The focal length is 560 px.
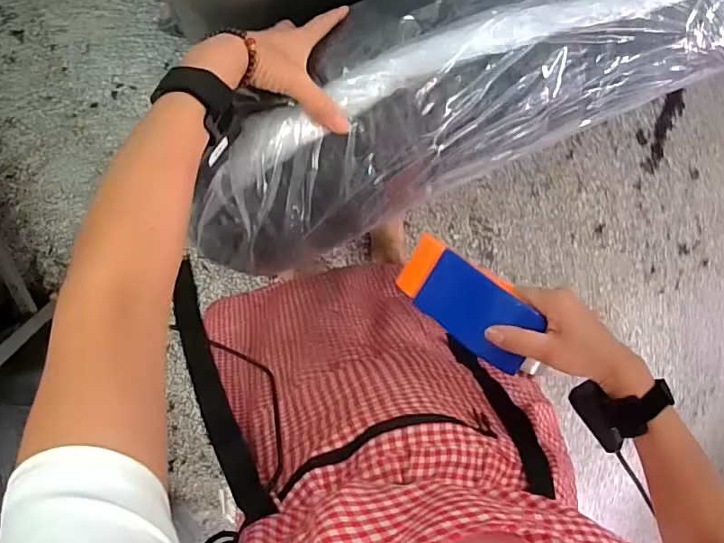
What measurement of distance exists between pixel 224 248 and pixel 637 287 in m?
1.458

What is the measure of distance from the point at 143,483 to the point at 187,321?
41.9 cm

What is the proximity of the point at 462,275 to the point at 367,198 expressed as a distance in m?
0.112

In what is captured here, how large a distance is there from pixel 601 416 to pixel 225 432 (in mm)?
348

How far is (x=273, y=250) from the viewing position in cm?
49.3

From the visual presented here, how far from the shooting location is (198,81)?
0.349 meters

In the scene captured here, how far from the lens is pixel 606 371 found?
415mm

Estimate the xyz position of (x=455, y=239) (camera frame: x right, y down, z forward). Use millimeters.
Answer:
(239, -82, 1397)

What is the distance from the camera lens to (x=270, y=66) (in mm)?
401

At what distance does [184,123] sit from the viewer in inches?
13.15

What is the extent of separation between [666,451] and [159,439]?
0.370 m

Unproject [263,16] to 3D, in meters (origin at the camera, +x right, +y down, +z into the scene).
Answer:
(-0.094, -0.246, 0.488)

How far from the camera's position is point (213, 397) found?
53.7 centimetres

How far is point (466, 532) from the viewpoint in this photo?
0.201 m

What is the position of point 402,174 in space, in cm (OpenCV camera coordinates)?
(3.7, -8.8, 50.2)

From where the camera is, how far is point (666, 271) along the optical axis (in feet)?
5.116

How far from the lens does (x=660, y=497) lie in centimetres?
38.4
